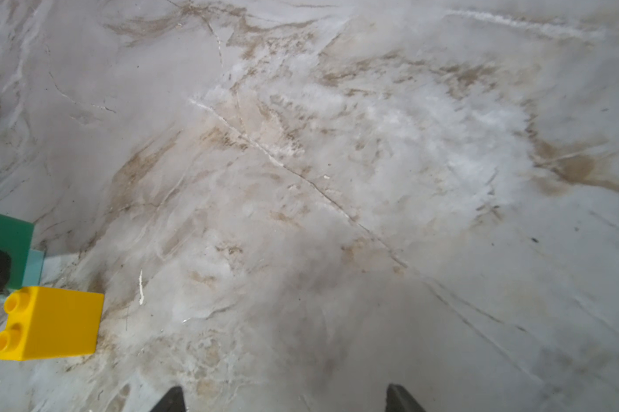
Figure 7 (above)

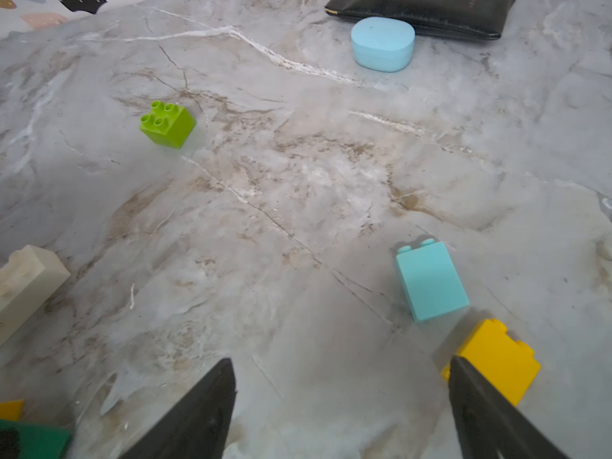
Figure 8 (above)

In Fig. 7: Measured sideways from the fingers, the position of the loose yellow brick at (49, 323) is 12 cm left.
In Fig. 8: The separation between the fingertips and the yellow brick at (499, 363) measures 10 cm.
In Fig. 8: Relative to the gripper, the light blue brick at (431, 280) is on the right.
